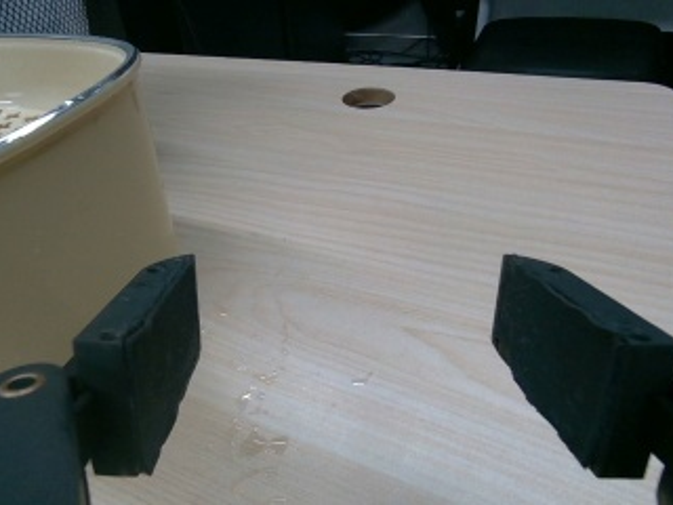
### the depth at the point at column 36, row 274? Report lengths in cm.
Around 12.8 cm

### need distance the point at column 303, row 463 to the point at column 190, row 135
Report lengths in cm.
Around 31.2 cm

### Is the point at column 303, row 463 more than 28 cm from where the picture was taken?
No

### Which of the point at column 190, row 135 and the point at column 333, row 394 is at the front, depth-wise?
The point at column 333, row 394

